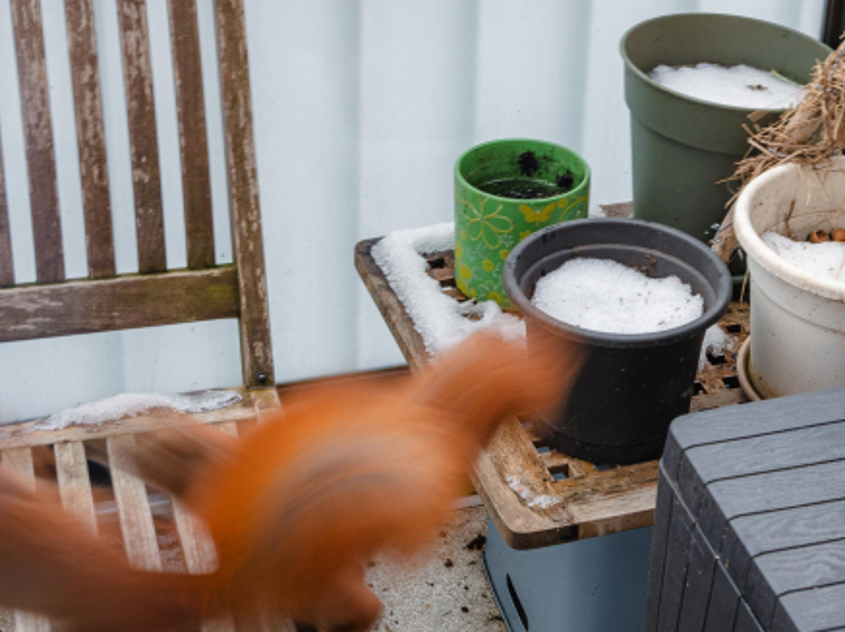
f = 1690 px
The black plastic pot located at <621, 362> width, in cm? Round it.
Probably around 20 cm.
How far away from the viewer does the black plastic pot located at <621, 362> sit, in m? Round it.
The camera is 1.35 m from the black plastic pot located at <621, 362>.
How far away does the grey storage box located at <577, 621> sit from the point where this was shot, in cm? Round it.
Close to 170 cm.
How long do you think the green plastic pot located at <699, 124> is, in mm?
Probably 212 mm.
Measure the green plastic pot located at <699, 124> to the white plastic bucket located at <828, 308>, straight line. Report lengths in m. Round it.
I get 0.27 m.
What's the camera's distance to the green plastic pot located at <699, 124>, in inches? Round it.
The green plastic pot located at <699, 124> sits about 61 in away.
